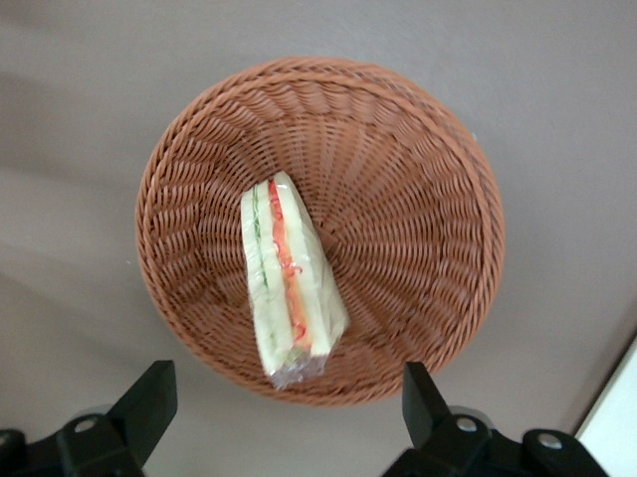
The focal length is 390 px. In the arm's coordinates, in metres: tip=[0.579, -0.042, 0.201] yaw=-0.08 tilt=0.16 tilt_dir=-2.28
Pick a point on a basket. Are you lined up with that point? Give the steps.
Basket: pixel (418, 199)
Where the gripper would land: (318, 269)
Offset right in the image ≈ 0.079 m
Offset up in the image ≈ 0.038 m
Image right, in the arm's axes = (cos(yaw), sin(yaw)) = (cos(-0.08), sin(-0.08)) = (0.997, -0.080)
Image up, in the arm's axes = (-sin(yaw), cos(yaw)) = (0.080, 0.997)
Move = offset right * image right + offset up * image up = 0.079 * (0.997, -0.080) + 0.038 * (0.080, 0.997) = (0.082, 0.032) m
New position = tip + move = (0.579, -0.042) + (0.082, 0.032) = (0.661, -0.010) m
Length of the move = sqrt(0.082^2 + 0.032^2) = 0.088 m
Lined up (within 0.02 m)? 0.088 >= 0.02, so no
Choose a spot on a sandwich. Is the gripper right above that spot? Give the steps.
Sandwich: pixel (288, 283)
Where the gripper would land: (318, 269)
Offset right in the image ≈ -0.020 m
Offset up in the image ≈ -0.008 m
Image right, in the arm's axes = (cos(yaw), sin(yaw)) = (cos(-0.08), sin(-0.08)) = (0.997, -0.080)
Image up, in the arm's axes = (-sin(yaw), cos(yaw)) = (0.080, 0.997)
Move = offset right * image right + offset up * image up = -0.020 * (0.997, -0.080) + (-0.008) * (0.080, 0.997) = (-0.021, -0.006) m
New position = tip + move = (0.579, -0.042) + (-0.021, -0.006) = (0.558, -0.048) m
Length of the move = sqrt((-0.021)^2 + (-0.006)^2) = 0.022 m
Lined up (within 0.02 m)? 0.022 >= 0.02, so no
